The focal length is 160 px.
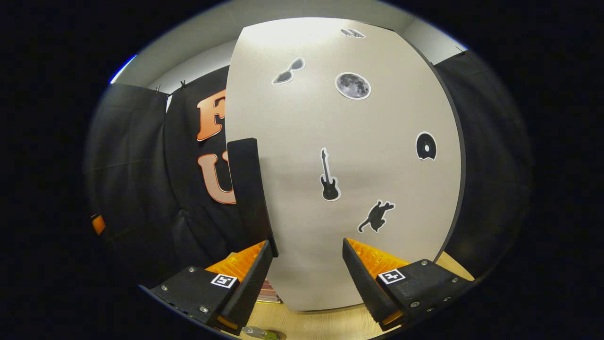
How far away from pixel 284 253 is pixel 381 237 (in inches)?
5.52

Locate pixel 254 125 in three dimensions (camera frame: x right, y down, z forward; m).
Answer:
(-0.057, -0.064, 0.165)

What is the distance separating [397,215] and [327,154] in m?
0.137

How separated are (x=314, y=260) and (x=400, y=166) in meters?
0.186

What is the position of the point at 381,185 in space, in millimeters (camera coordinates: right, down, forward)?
(98, 17, 170)

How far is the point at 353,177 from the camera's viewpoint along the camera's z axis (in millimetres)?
170

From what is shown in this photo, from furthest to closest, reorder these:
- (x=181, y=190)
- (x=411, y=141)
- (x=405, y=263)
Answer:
1. (x=181, y=190)
2. (x=411, y=141)
3. (x=405, y=263)

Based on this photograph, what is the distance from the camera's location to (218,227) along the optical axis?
511 millimetres

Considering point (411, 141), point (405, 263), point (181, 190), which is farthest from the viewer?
point (181, 190)

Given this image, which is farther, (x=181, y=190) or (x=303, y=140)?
(x=181, y=190)

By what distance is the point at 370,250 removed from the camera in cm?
10.6

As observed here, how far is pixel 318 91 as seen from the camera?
0.527 feet

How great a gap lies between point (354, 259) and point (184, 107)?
707 millimetres

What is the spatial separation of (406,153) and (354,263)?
162 mm

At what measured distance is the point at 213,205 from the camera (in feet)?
1.623

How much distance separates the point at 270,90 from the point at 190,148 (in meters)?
0.474

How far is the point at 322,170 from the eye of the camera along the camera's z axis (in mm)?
169

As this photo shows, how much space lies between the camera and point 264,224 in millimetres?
147

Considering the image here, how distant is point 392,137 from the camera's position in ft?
0.539

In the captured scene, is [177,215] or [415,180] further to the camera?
[177,215]

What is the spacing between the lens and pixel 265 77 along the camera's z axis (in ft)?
0.522

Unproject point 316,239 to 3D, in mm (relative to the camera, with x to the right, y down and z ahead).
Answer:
(18, 96, 178)

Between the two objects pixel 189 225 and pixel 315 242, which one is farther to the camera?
pixel 189 225
